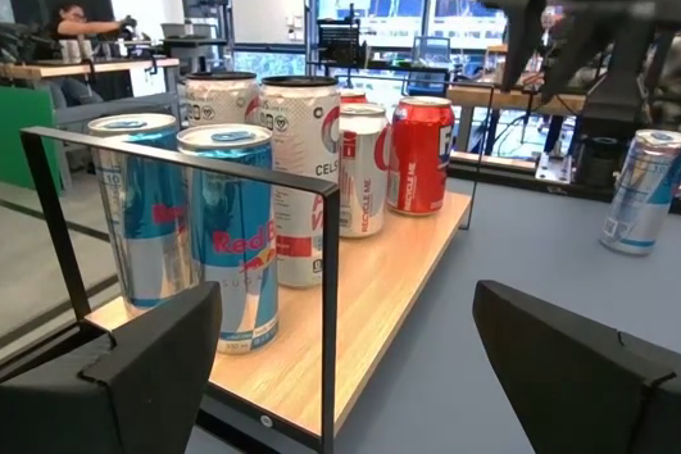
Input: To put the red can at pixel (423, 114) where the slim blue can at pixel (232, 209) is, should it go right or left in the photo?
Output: Left.
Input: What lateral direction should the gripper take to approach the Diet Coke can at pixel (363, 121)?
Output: Right.
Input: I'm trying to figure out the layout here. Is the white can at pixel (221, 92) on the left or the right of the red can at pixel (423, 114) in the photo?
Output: Left.
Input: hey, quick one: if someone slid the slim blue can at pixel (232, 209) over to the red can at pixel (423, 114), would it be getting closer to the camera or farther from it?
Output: Farther.
